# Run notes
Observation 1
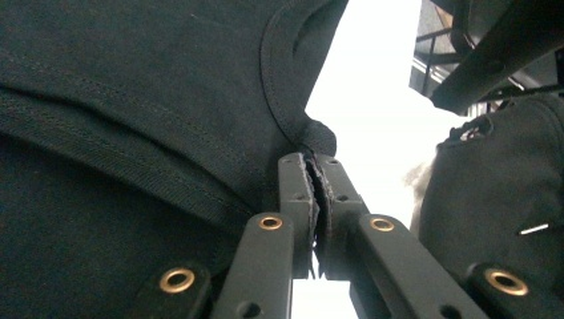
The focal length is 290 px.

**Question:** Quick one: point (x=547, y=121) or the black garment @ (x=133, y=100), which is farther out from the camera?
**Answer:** point (x=547, y=121)

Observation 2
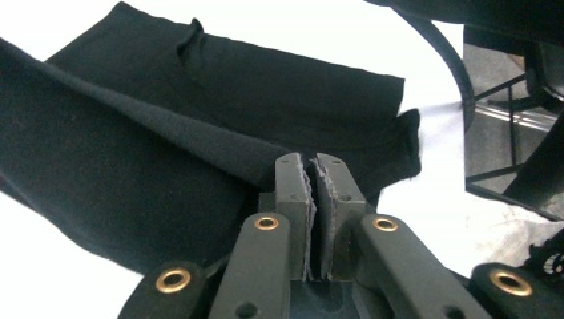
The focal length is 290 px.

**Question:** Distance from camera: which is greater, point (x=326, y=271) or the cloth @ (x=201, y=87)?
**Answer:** cloth @ (x=201, y=87)

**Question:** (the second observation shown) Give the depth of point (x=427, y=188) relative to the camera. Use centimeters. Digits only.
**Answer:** 21.7

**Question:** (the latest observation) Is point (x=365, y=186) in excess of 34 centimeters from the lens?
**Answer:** No

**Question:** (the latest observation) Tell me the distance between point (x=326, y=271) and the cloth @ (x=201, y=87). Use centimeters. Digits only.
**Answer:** 22.1

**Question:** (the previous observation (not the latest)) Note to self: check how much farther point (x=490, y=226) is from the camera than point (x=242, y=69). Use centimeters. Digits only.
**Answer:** 8.3

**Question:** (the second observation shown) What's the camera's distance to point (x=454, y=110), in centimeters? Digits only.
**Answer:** 26.5

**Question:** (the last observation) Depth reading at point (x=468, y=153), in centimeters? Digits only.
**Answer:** 104.5

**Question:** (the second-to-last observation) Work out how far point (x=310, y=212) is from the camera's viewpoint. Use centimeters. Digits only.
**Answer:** 8.2

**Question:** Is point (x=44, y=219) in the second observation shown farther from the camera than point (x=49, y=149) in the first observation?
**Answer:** Yes

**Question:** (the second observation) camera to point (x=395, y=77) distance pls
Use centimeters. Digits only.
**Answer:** 28.0

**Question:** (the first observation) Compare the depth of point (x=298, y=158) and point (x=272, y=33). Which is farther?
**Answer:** point (x=272, y=33)

